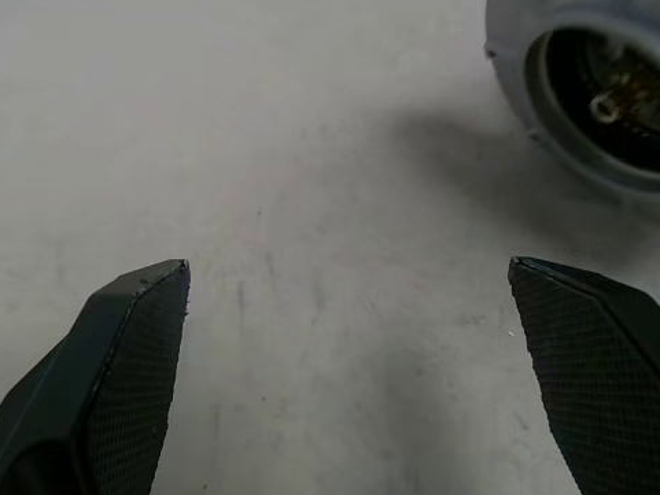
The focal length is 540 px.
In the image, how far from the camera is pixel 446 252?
15.5cm

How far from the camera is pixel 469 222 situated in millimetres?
162

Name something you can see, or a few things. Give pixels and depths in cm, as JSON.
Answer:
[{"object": "housing", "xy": [619, 89], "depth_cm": 13.2}]

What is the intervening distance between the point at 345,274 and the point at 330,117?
0.064 metres

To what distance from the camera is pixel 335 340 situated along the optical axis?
0.138 m

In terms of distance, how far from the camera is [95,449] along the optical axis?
60 mm

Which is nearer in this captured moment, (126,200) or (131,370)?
(131,370)

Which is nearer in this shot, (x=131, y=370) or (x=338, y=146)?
(x=131, y=370)

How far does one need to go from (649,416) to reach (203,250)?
0.361 ft

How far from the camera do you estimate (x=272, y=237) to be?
15.3 centimetres

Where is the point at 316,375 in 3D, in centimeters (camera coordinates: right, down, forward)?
(-0.3, 3.1, 13.2)

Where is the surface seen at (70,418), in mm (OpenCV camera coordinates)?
(-28, 19, 57)

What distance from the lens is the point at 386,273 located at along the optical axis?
15.0 centimetres

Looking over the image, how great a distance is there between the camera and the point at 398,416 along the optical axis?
0.420 ft

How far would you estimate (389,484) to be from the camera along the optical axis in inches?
4.70

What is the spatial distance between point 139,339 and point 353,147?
119 mm

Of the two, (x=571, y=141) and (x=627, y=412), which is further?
(x=571, y=141)

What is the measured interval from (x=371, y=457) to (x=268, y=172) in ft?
0.288
